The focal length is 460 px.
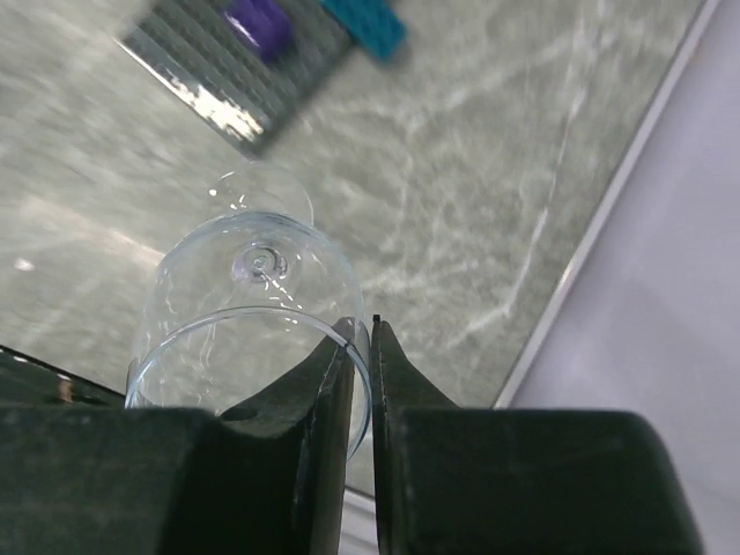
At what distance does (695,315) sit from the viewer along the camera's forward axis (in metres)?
0.347

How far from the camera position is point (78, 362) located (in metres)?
0.391

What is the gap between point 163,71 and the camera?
35.1 centimetres

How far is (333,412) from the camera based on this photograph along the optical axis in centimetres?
8.5

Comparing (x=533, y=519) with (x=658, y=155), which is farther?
(x=658, y=155)

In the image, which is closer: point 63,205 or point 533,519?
point 533,519

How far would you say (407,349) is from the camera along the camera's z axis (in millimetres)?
414

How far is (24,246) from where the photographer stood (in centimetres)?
37.5

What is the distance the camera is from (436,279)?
408 mm

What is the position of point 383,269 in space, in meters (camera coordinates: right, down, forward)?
(0.004, -0.004, 0.403)

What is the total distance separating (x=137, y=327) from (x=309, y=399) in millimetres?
362

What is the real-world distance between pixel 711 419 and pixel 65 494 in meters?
0.426

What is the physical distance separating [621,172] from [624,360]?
169mm

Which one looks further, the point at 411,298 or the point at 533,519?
the point at 411,298

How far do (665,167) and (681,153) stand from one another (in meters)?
0.016

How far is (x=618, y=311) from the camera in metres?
0.377

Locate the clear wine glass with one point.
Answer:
[249,313]

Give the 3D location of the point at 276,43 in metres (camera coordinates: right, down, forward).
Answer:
(-0.075, -0.170, 0.331)
